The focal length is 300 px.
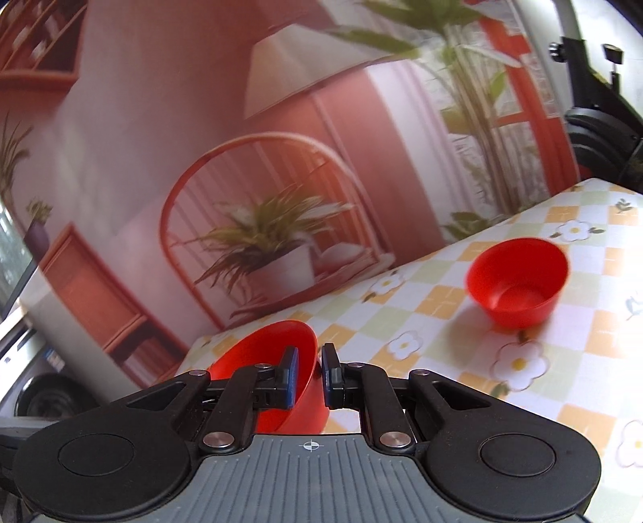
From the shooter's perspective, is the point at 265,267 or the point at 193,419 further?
the point at 265,267

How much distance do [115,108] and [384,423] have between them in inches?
25.05

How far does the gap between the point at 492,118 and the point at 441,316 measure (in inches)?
16.72

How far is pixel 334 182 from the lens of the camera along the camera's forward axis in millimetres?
529

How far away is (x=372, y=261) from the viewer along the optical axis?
608mm

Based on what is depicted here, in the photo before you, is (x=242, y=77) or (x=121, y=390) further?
(x=121, y=390)

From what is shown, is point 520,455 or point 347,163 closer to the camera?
point 520,455

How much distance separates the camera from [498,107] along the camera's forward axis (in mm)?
428

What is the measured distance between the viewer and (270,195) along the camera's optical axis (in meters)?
0.537

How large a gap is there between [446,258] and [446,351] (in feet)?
0.616

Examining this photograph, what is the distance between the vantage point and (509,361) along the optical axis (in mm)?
232

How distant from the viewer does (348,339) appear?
400mm

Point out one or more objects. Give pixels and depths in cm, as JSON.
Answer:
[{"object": "small red bowl", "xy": [518, 281], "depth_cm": 28.7}]

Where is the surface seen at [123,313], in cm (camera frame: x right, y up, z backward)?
(-45.4, -8.1, -63.8)

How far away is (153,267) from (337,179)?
1.385 feet

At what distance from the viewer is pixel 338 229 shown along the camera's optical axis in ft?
1.906

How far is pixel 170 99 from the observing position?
0.425 meters

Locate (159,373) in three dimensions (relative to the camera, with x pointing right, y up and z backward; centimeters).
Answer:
(-40.7, -25.5, -72.5)
